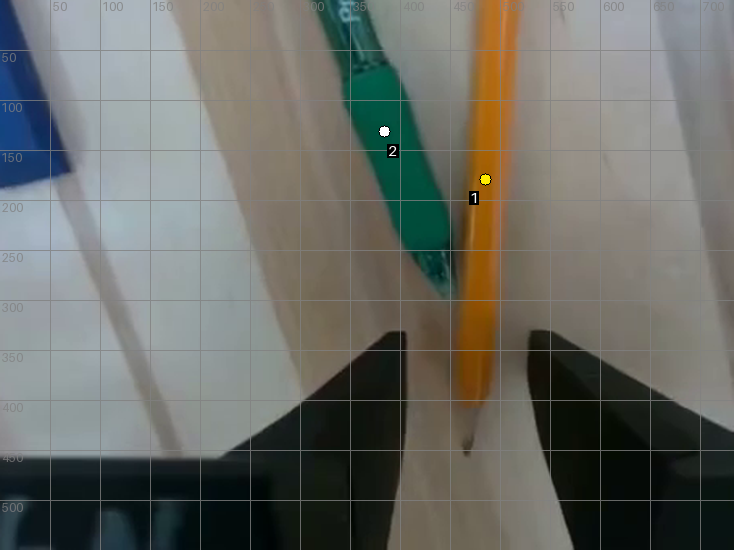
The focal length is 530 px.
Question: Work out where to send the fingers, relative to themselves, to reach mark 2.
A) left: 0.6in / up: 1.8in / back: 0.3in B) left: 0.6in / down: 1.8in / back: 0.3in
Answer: A

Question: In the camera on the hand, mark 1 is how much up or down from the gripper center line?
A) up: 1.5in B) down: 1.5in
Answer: A

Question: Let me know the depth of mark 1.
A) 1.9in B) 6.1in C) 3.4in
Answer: C

